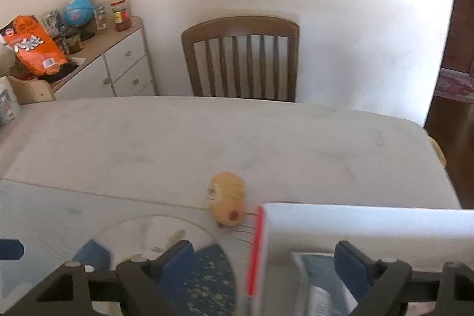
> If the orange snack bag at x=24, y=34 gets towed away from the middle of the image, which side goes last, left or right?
right
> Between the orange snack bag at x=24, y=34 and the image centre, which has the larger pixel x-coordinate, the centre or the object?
the centre
